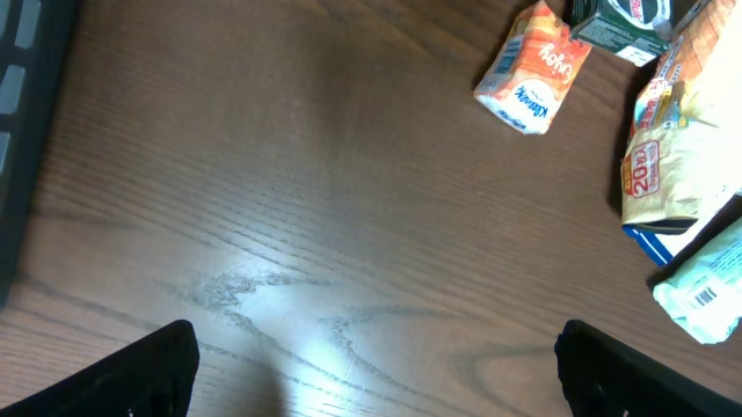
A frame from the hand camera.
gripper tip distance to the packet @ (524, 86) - 212 millimeters
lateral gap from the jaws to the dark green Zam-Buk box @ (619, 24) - Right: 156 millimeters
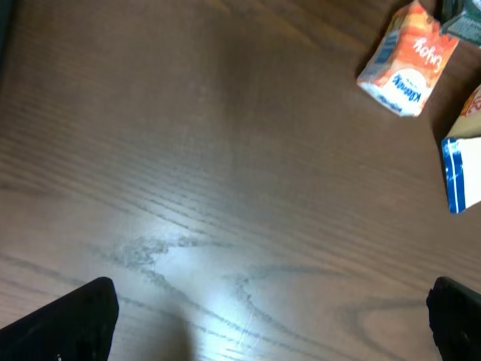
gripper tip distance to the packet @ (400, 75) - 212 millimeters
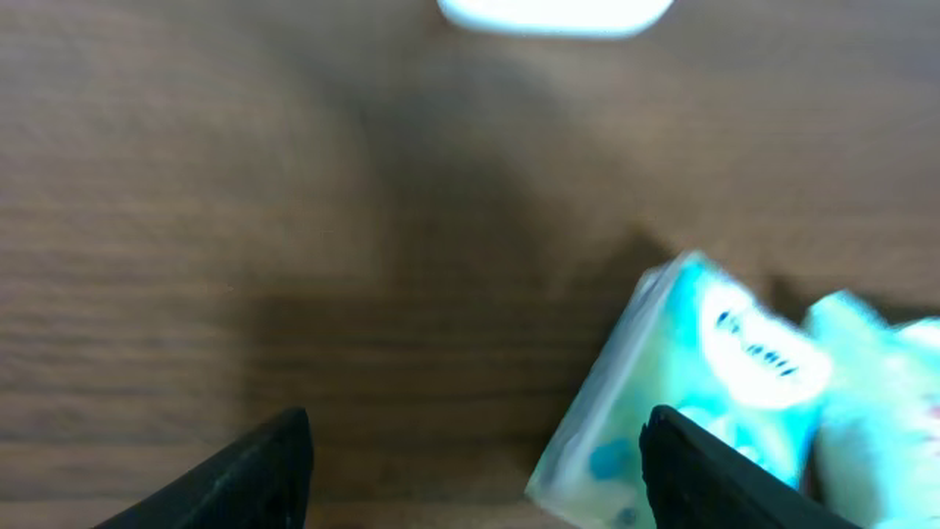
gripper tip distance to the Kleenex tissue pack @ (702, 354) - 60 millimeters
